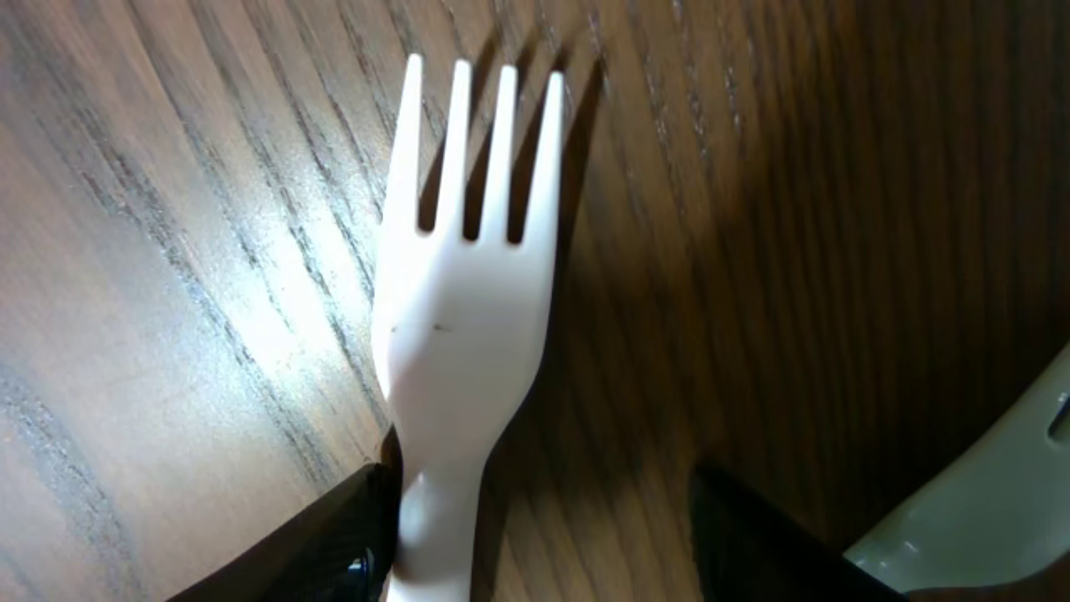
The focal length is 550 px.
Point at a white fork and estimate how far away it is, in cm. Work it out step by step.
Pixel: (462, 290)
Edge pixels: (373, 325), (544, 341)
Size in the image = sqrt((544 - 373)^2 + (341 - 325)^2) = 172 px
Actual size: about 2.6 cm
Distance from the camera = focal length * actual size / size in the image = 550 * 2.6 / 172 = 8.3 cm
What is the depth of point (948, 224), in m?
0.074
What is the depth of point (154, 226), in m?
0.079
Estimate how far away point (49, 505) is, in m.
0.101
